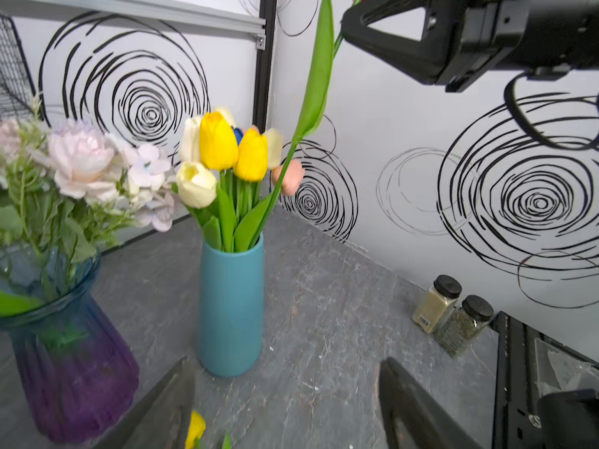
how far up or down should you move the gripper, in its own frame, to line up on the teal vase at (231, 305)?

Down by 0.143 meters.

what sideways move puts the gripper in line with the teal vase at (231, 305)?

Left by 0.068 meters.

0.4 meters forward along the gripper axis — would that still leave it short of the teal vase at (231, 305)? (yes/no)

No.

